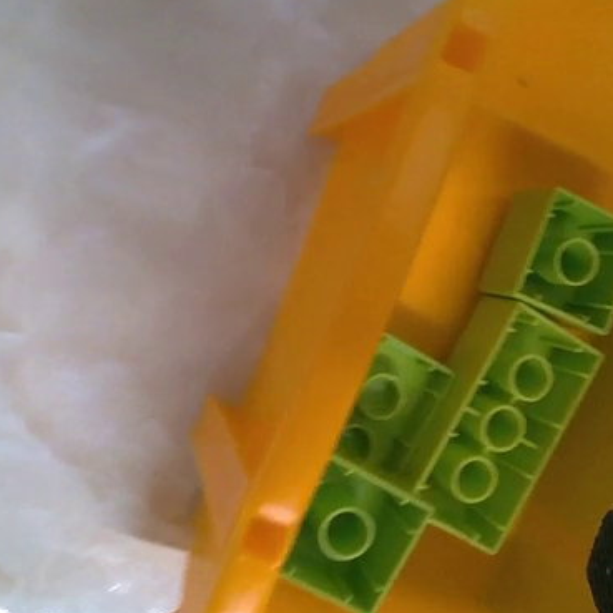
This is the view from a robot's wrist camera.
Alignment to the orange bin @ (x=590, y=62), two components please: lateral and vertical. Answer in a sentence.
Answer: Aiming the tool tip at the orange bin @ (x=590, y=62) without moving forward requires 2.9 in to the right and 2.1 in up.
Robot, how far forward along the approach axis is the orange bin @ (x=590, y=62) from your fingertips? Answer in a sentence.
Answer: The orange bin @ (x=590, y=62) lies ahead of the gripper tips, along the gripper axis, by 3.4 in.
